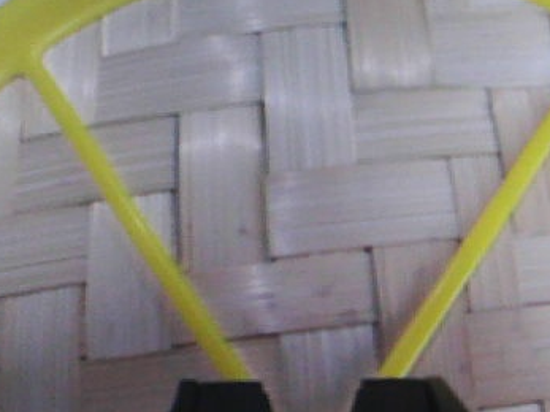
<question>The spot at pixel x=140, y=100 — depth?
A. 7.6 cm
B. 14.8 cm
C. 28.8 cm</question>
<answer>B</answer>
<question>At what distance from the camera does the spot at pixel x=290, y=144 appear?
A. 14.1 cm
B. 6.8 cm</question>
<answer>A</answer>
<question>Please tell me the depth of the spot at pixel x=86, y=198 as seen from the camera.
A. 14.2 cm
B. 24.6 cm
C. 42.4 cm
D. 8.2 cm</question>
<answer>A</answer>
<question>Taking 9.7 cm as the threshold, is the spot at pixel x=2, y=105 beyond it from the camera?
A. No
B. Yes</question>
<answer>B</answer>
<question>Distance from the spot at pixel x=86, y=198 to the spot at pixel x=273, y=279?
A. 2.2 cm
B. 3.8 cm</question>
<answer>B</answer>
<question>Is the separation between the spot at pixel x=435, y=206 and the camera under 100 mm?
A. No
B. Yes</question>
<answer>A</answer>
